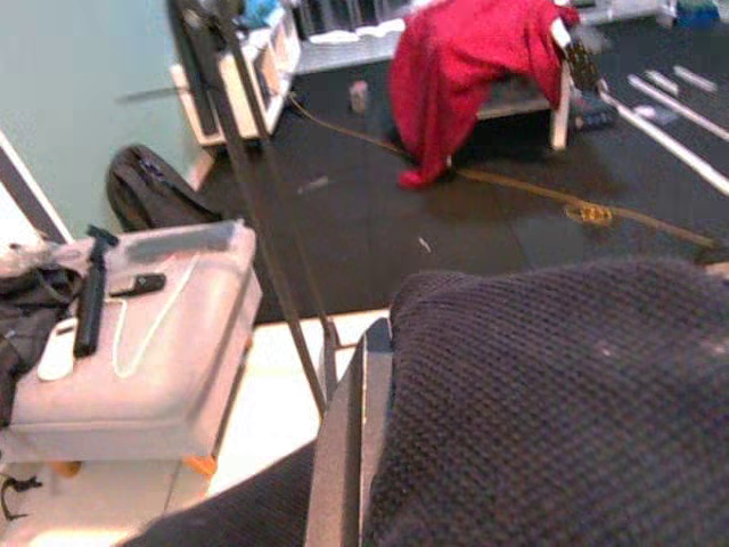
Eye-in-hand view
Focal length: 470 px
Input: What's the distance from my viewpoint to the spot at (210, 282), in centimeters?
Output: 97.0 cm, roughly.
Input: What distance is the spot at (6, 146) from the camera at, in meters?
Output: Depth: 1.126 m.
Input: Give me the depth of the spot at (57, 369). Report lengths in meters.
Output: That's 0.822 m.
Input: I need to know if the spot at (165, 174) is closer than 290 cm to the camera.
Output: Yep.
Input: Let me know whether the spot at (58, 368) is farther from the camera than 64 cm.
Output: Yep.
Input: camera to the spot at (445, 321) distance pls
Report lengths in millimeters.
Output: The depth is 76 mm.
